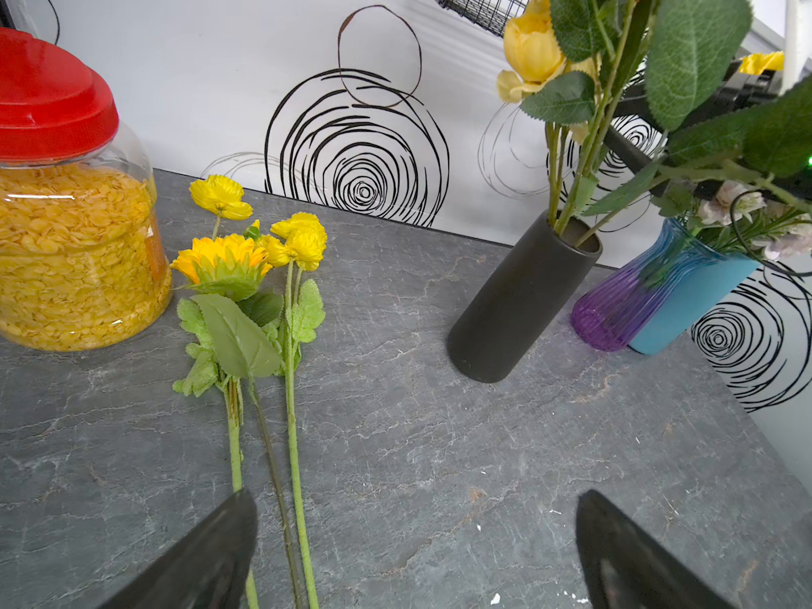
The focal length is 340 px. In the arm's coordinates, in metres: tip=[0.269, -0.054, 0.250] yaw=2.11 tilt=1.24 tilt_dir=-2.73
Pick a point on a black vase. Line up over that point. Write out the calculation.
Black vase: at (520, 299)
Where the gripper would land: (308, 595)
Error right in the picture ≈ 0.159 m
Error up in the picture ≈ 0.228 m
Picture right, in the arm's axes = (cos(yaw), sin(yaw)) = (cos(2.11), sin(2.11)) = (-0.513, 0.858)
Picture up, in the arm's axes = (-sin(yaw), cos(yaw)) = (-0.858, -0.513)
Move = error right × picture right + error up × picture up = 0.159 × (-0.513, 0.858) + 0.228 × (-0.858, -0.513) = (-0.277, 0.019) m
New position = tip + move = (0.269, -0.054) + (-0.277, 0.019) = (-0.008, -0.035) m
Distance to move = √((-0.277)² + 0.019²) = 0.278 m
Lined up before moving (within 0.02 m)? 0.278 ≥ 0.02, so no
